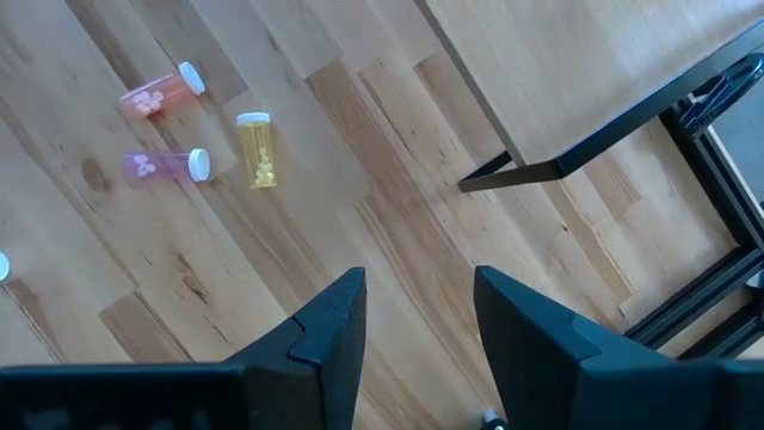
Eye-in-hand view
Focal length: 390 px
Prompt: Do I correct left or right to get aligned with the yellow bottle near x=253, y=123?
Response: Left

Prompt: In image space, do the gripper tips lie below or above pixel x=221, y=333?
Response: Above

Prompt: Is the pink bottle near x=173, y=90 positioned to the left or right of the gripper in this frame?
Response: Left

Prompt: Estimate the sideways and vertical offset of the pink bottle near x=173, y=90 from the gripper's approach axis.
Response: Left 20.1 centimeters, up 4.0 centimeters

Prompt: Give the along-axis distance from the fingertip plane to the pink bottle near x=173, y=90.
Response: Roughly 25.7 centimeters

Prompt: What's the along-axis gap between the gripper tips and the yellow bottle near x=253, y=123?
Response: Roughly 24.8 centimeters

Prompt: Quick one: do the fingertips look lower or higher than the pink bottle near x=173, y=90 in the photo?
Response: Lower

